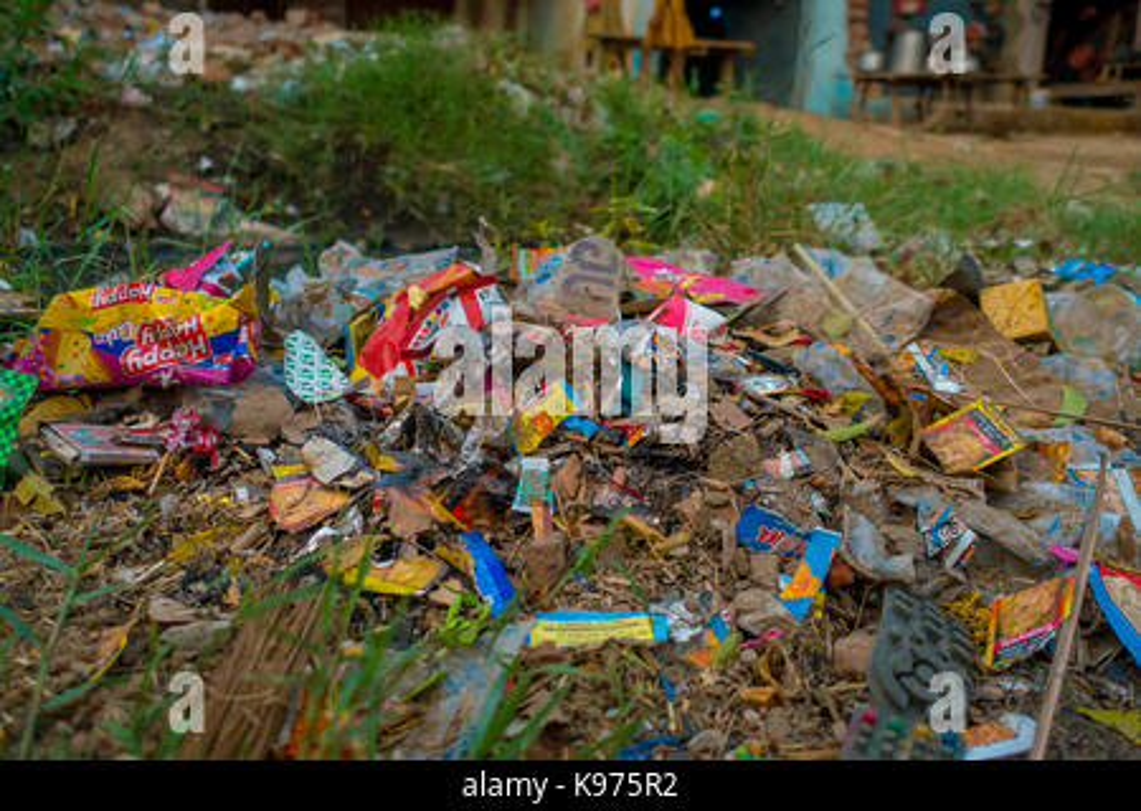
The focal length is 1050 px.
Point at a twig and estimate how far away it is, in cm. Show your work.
Position in the image: (1071, 622)
Edges: (1038, 759), (1104, 454)
Size in the image = sqrt((1104 - 1038)**2 + (759 - 454)**2) = 312 px
Actual size ~ 16.1 cm
Depth = focal length * actual size / size in the image = 1050 * 16.1 / 312 = 54.2 cm
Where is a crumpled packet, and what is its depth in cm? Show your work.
Position in the image: (140, 338)
Edges: (16, 348), (257, 333)
Size in the image = sqrt((257 - 16)**2 + (348 - 333)**2) = 241 px
Actual size ~ 16.8 cm
Depth = focal length * actual size / size in the image = 1050 * 16.8 / 241 = 73.2 cm
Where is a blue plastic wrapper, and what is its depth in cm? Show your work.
Position in the image: (488, 574)
Edges: (470, 533), (505, 609)
Size in the image = sqrt((505 - 470)**2 + (609 - 533)**2) = 84 px
Actual size ~ 5.0 cm
Depth = focal length * actual size / size in the image = 1050 * 5.0 / 84 = 62.5 cm
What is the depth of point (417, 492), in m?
0.669
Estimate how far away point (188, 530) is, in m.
0.668
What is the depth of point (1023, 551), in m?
0.661
